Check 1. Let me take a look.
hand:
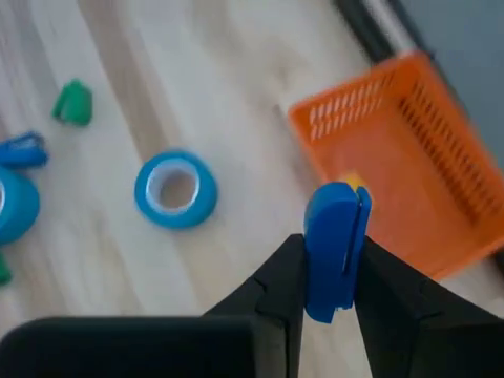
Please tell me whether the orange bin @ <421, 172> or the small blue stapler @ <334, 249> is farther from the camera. orange bin
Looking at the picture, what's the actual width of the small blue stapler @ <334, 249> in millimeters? 15
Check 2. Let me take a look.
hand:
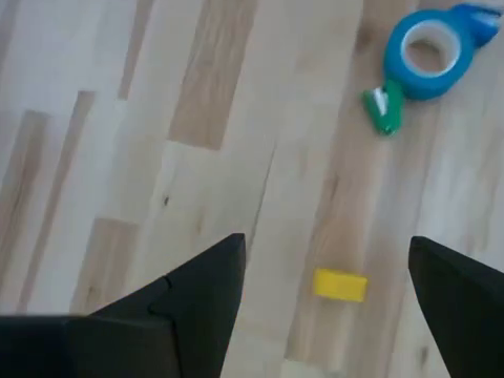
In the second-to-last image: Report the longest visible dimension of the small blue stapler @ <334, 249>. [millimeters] 42
